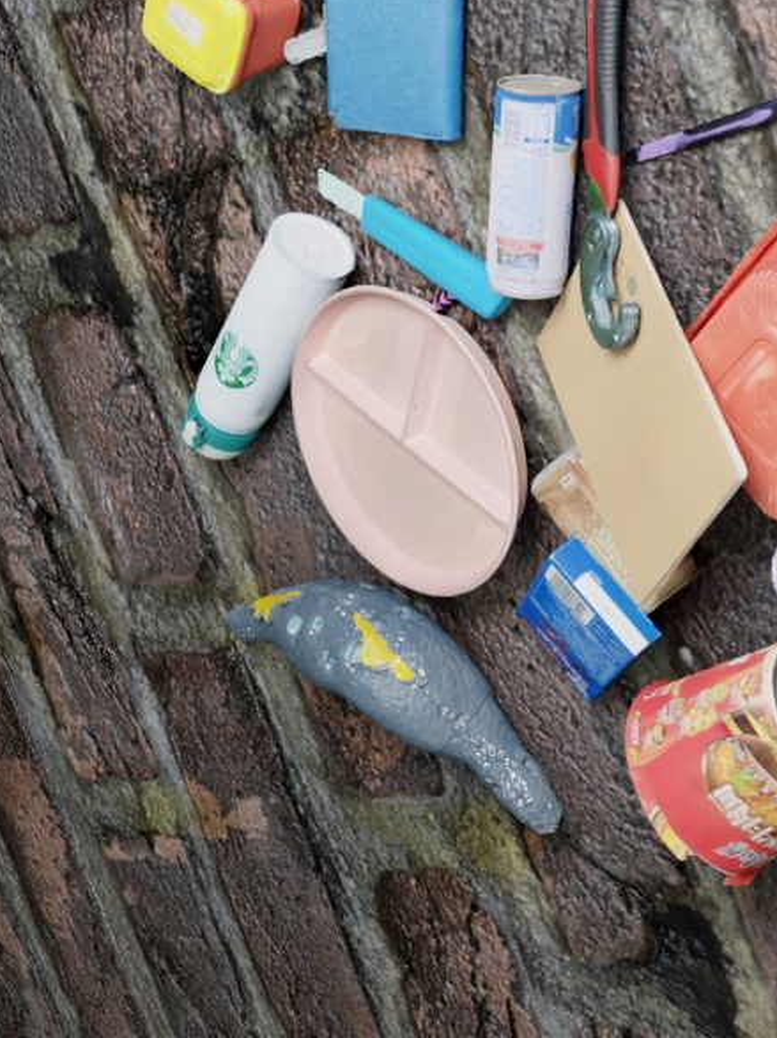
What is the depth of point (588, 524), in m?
1.054
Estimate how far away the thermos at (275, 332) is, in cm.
123.8
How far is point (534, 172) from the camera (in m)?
1.004
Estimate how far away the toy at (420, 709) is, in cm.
126.2
